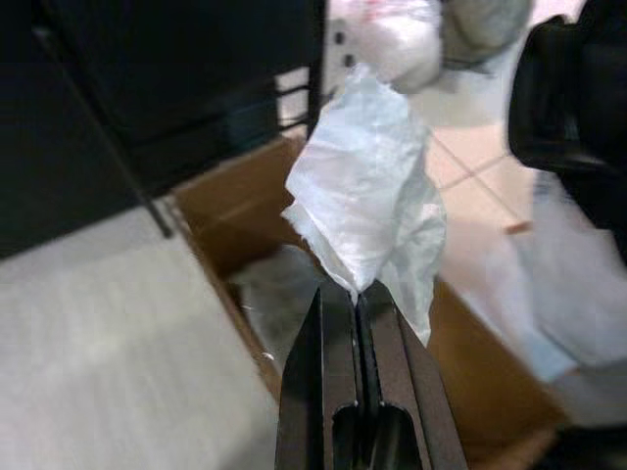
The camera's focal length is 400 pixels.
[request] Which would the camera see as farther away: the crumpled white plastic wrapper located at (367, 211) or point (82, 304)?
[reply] Point (82, 304).
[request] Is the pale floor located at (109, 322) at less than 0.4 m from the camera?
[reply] No.
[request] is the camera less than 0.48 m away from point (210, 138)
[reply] No.
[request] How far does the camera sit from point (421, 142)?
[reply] About 0.118 m.
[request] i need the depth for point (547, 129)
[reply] About 0.491 m.
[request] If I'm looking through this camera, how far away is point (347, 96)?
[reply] About 0.121 m.
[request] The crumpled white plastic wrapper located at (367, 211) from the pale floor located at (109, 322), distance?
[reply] About 0.854 m.
